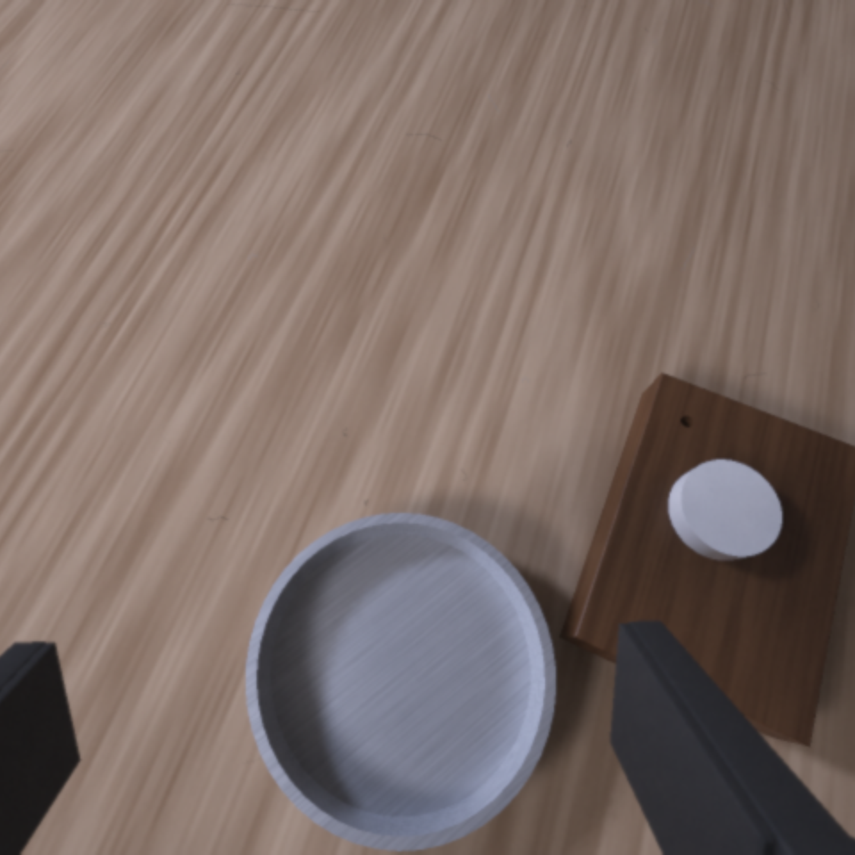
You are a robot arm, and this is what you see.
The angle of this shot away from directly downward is 21 degrees.
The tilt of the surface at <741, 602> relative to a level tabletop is 0 degrees.
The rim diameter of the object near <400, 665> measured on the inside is 8.8 centimetres.
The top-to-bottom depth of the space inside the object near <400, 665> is 1.4 centimetres.
